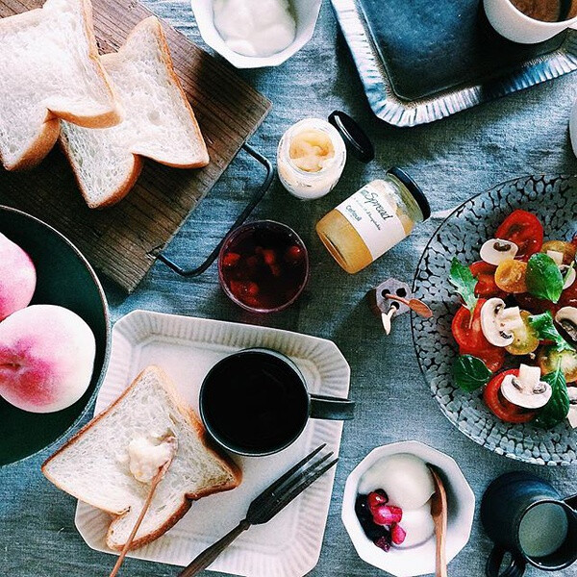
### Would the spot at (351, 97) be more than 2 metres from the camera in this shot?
No.

